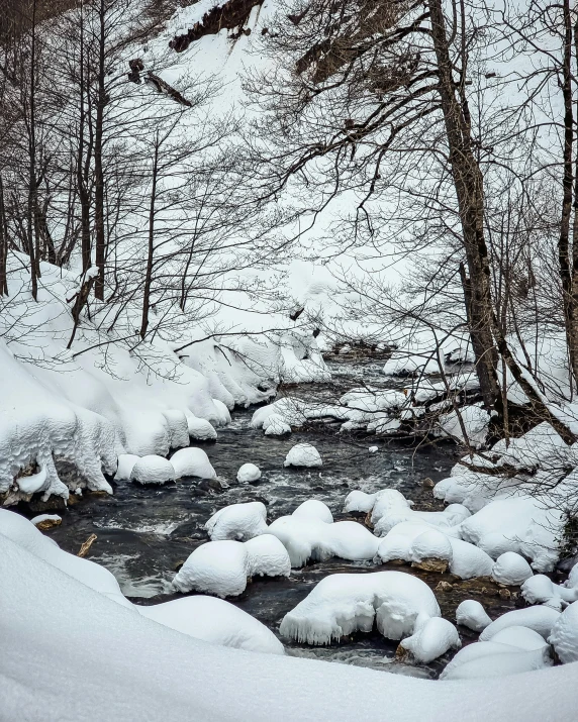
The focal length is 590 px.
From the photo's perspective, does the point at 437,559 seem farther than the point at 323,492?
No

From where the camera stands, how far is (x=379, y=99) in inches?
262

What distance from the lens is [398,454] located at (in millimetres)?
10727

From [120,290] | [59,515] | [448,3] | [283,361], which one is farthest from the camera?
[283,361]

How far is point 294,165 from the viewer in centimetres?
714

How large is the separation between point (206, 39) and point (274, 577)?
4445 centimetres

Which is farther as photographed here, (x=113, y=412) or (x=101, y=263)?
(x=101, y=263)

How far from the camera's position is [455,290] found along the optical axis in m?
10.6

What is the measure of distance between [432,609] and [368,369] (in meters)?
13.3

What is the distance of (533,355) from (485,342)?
13.7 feet

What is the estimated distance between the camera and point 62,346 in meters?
10.5

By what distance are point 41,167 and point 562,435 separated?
11174 millimetres

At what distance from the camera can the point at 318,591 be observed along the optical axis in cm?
509

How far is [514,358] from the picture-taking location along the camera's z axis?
7352mm

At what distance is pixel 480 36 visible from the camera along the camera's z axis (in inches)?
244

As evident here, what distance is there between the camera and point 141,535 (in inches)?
275

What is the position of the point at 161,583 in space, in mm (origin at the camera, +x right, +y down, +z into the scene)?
(-1257, 2186, 5789)

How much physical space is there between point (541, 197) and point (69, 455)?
7.75m

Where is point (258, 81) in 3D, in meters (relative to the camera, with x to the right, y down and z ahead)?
(-0.35, -3.16, 6.65)

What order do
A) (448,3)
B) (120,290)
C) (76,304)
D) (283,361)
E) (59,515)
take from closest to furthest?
(59,515), (448,3), (76,304), (120,290), (283,361)

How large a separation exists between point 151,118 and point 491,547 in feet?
33.7

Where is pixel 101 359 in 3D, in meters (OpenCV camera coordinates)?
(-3.52, -0.02, 11.04)

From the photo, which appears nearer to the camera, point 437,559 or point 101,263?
point 437,559
